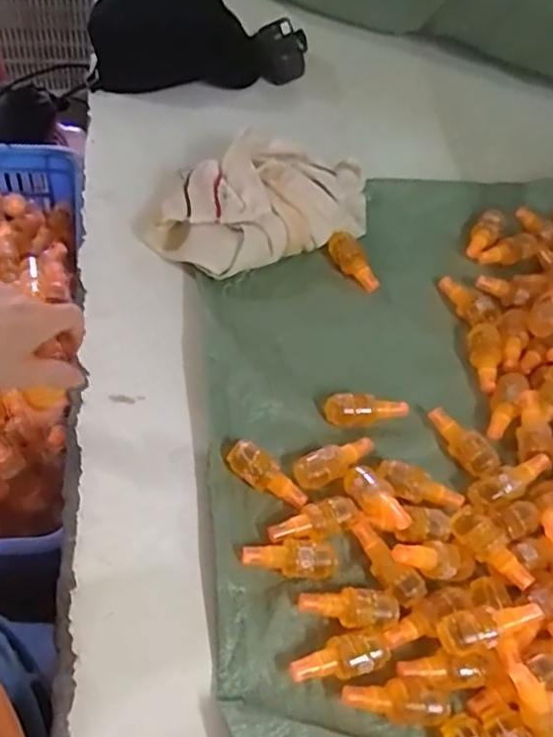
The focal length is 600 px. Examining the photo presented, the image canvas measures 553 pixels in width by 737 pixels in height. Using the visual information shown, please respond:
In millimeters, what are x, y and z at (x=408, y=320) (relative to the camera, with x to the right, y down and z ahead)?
(142, -50, 692)

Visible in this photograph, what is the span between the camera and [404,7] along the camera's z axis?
0.929 metres

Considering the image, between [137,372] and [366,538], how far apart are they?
26.1cm

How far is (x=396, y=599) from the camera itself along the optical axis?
0.484 meters

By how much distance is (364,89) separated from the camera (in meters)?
0.875

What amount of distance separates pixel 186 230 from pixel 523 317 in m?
0.378

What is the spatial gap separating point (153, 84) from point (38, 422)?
478mm

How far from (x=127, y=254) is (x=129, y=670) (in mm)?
424

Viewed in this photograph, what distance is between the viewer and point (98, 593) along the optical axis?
1.511 feet

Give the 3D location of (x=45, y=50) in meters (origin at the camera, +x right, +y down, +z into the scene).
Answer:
(-0.618, -0.829, 1.642)

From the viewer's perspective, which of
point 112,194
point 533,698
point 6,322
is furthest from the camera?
point 112,194

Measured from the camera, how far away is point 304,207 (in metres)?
0.686

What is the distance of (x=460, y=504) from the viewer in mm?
546

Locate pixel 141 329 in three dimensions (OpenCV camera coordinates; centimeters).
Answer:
(-13.7, -3.7, 60.3)

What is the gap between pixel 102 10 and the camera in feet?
2.596

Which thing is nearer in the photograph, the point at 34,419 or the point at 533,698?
the point at 533,698

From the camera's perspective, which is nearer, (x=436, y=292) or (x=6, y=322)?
(x=6, y=322)

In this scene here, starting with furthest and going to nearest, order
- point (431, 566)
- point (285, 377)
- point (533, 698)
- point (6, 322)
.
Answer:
point (285, 377), point (431, 566), point (533, 698), point (6, 322)

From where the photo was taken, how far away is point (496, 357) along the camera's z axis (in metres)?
0.659

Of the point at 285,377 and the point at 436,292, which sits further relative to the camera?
the point at 436,292

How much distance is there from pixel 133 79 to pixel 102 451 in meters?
0.531

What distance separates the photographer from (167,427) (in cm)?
55.7

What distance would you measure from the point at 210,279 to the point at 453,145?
1.439ft
